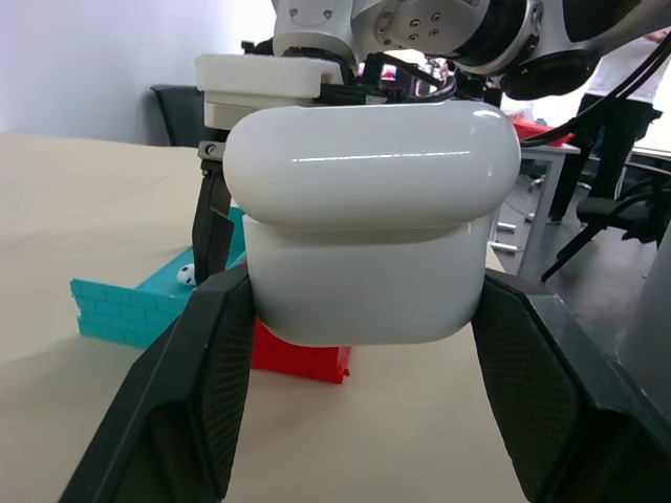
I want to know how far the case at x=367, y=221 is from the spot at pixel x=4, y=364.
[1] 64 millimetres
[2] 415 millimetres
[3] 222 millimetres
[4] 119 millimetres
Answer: 3
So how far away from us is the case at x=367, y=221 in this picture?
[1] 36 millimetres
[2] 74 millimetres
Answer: 2
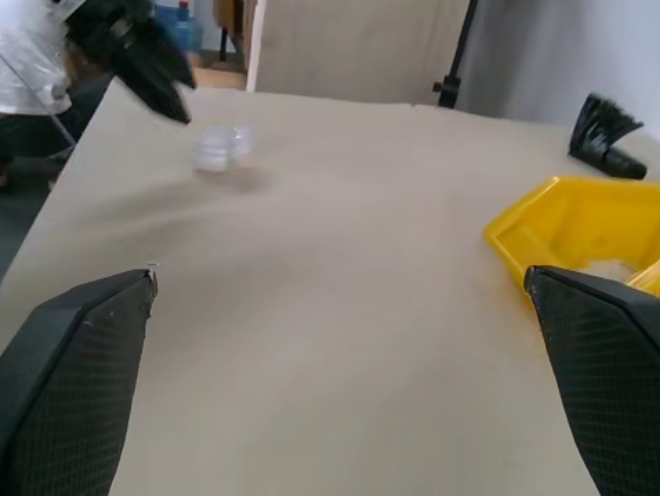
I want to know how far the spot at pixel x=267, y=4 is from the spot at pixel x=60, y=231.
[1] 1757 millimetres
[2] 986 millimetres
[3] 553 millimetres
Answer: 2
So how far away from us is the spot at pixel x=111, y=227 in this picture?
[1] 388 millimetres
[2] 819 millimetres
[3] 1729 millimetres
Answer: 1
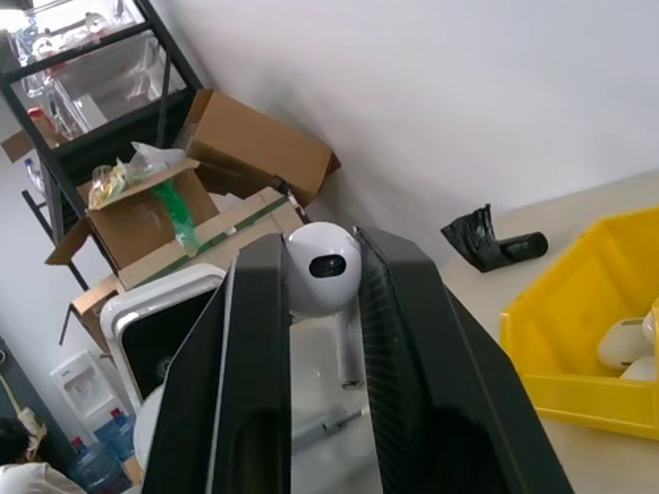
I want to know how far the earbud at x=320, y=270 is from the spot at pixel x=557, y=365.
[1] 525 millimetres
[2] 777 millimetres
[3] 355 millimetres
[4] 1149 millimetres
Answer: 3
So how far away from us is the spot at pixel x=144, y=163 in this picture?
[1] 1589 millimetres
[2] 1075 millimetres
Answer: 2
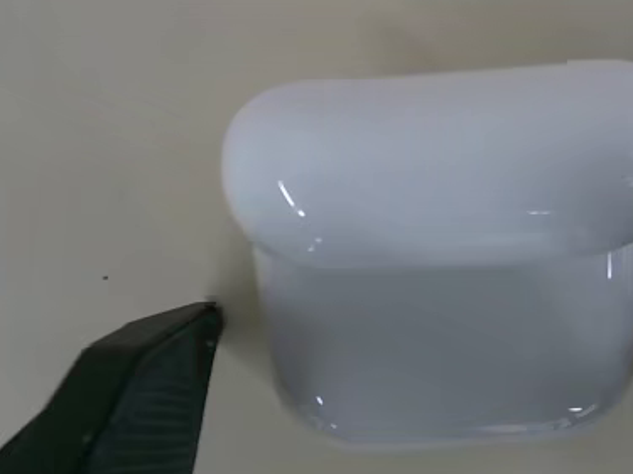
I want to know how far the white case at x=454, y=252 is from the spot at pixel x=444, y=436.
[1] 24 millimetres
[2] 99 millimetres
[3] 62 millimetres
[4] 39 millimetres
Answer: 4
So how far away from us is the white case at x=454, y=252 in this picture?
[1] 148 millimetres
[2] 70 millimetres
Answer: 2
